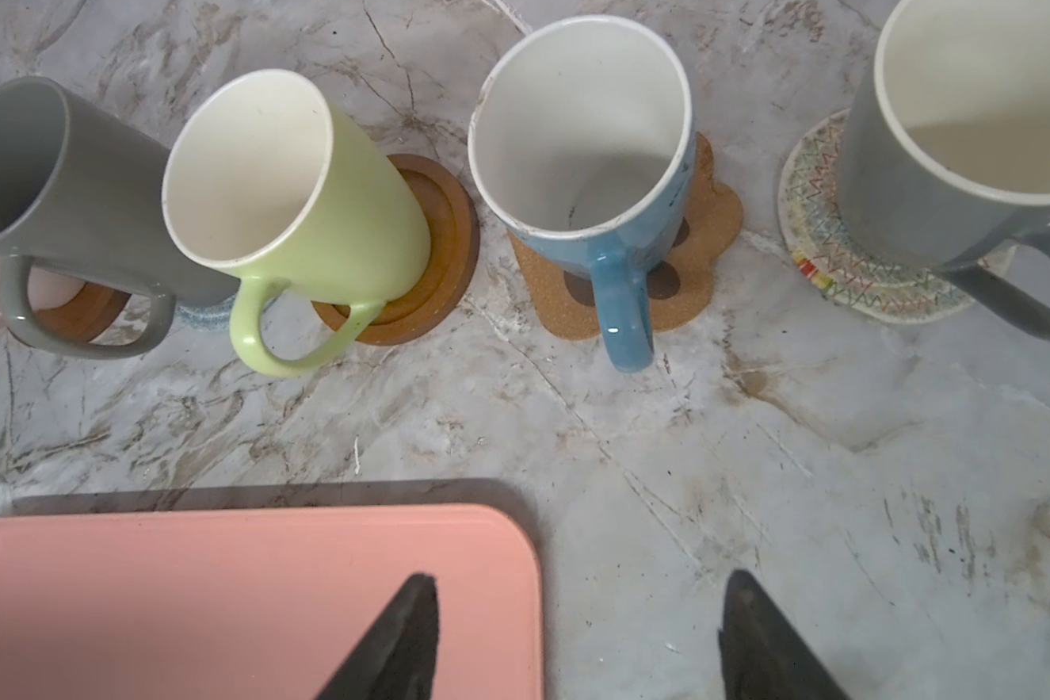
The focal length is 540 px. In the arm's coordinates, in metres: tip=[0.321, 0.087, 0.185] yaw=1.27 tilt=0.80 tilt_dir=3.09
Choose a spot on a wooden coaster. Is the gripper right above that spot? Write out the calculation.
Wooden coaster: at (682, 282)
Spot straight below the gripper: (661, 522)
Offset right in the image ≈ 0.017 m
Offset up in the image ≈ 0.107 m
Image right, in the arm's axes = (cos(yaw), sin(yaw)) = (cos(1.27), sin(1.27)) = (0.296, 0.955)
Image up, in the arm's axes = (-sin(yaw), cos(yaw)) = (-0.955, 0.296)
Move = offset right * image right + offset up * image up = 0.017 * (0.296, 0.955) + 0.107 * (-0.955, 0.296) = (-0.097, 0.048) m
Goal = tip + move = (0.321, 0.087) + (-0.097, 0.048) = (0.224, 0.135) m
Distance to move = sqrt((-0.097)^2 + 0.048^2) = 0.108 m
Lined up (within 0.02 m)? 0.108 >= 0.02, so no
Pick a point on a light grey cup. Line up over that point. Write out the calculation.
Light grey cup: at (1021, 100)
Spot straight below the gripper: (661, 522)
Offset right in the image ≈ 0.149 m
Offset up in the image ≈ 0.146 m
Image right, in the arm's axes = (cos(yaw), sin(yaw)) = (cos(1.27), sin(1.27)) = (0.296, 0.955)
Image up, in the arm's axes = (-sin(yaw), cos(yaw)) = (-0.955, 0.296)
Move = offset right * image right + offset up * image up = 0.149 * (0.296, 0.955) + 0.146 * (-0.955, 0.296) = (-0.095, 0.186) m
Goal = tip + move = (0.321, 0.087) + (-0.095, 0.186) = (0.226, 0.273) m
Distance to move = sqrt((-0.095)^2 + 0.186^2) = 0.209 m
Lined up already (within 0.02 m)? 0.209 >= 0.02, so no
